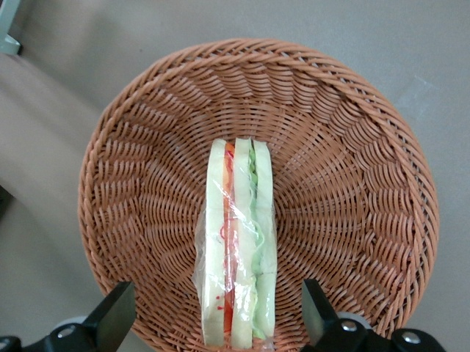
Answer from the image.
Lining up the fingers on the sandwich seen at (239, 249) means moving them 0.014 m right and 0.005 m up.
Along where the gripper points, the separation between its tips and the sandwich seen at (239, 249) is 0.019 m.
